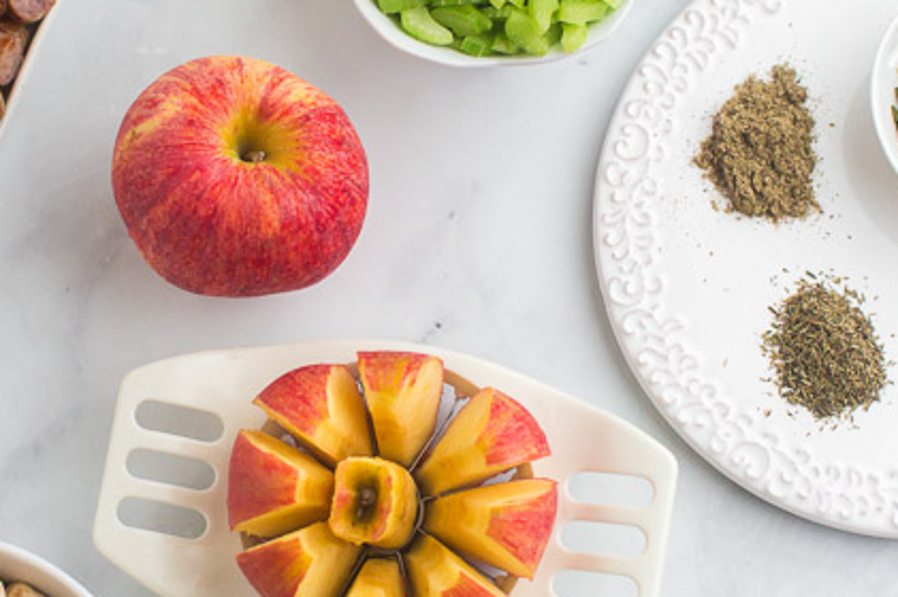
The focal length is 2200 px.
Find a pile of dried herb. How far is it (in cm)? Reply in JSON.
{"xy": [762, 148], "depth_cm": 74.2}
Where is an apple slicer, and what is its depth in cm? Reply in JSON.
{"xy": [203, 544], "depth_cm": 71.6}
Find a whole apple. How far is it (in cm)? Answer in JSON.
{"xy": [239, 178], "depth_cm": 68.1}
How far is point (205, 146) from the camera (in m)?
0.69
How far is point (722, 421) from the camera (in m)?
0.73
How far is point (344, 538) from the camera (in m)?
0.68
